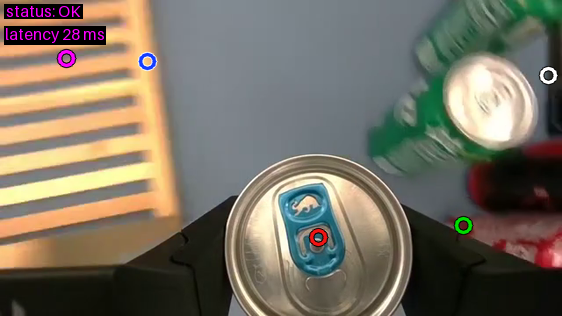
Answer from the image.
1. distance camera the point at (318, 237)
8.2 cm.
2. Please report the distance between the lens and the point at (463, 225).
24.2 cm.
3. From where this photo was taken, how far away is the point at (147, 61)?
25.5 cm.
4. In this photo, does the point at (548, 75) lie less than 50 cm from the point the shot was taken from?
Yes.
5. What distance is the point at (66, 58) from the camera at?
26.5 cm.
